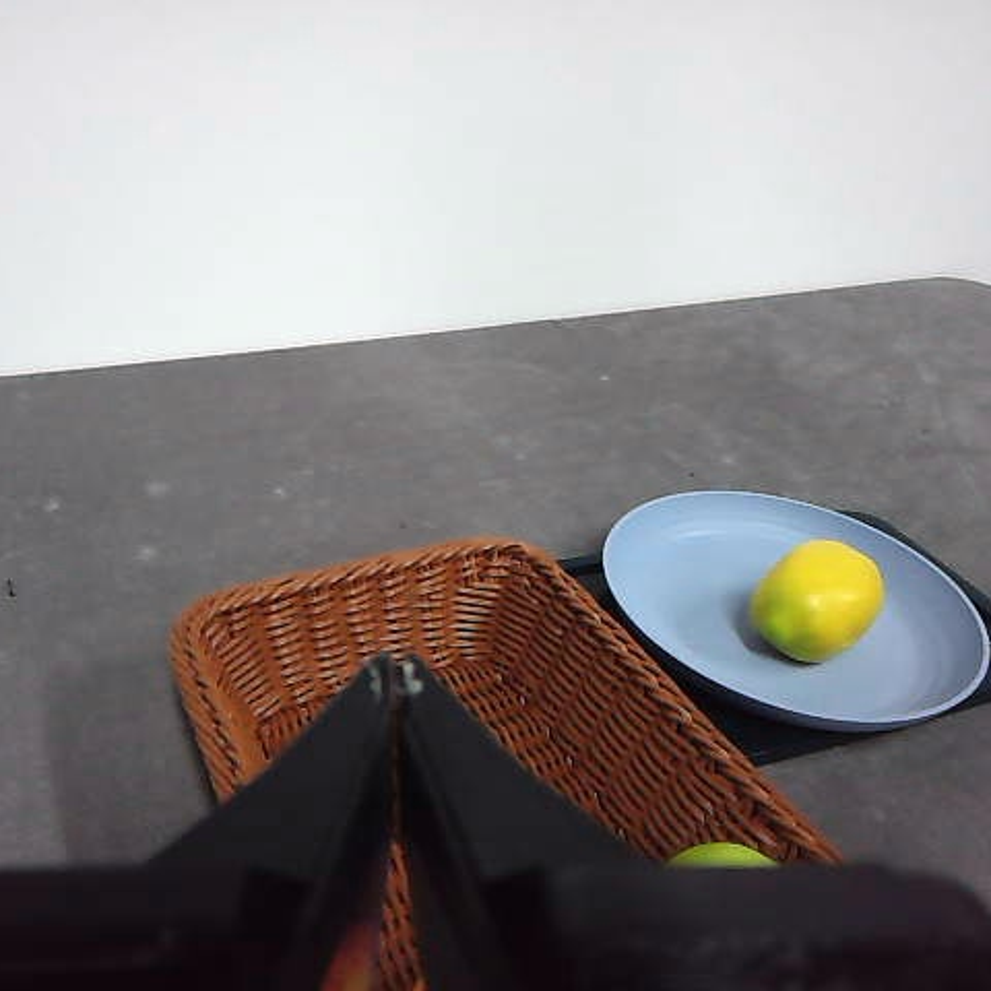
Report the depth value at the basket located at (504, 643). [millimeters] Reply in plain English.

The range from the camera to the basket located at (504, 643) is 477 mm.

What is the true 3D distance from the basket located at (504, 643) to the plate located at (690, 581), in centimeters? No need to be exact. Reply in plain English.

The estimated distance from the plate located at (690, 581) to the basket located at (504, 643) is 14 cm.

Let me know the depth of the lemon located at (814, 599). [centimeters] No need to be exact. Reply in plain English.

The lemon located at (814, 599) lies at roughly 47 cm from the camera.

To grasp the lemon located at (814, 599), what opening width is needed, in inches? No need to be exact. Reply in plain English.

The lemon located at (814, 599) has a width of 3 in.

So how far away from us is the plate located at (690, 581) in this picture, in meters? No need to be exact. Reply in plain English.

Measured from the camera, the plate located at (690, 581) is 0.55 m away.

